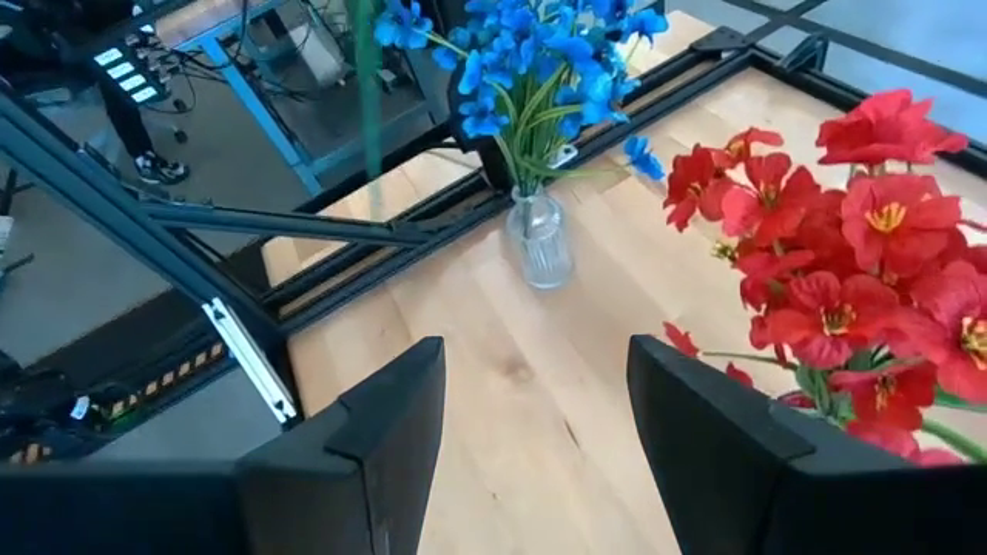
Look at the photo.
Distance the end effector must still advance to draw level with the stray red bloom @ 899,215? 6.4 centimetres
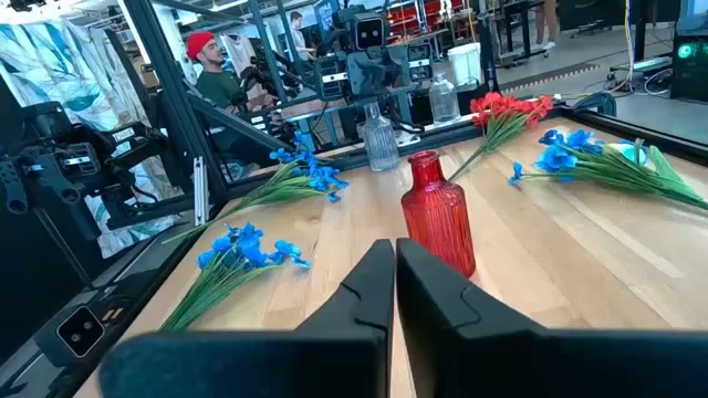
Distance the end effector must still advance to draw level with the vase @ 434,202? 18.5 centimetres
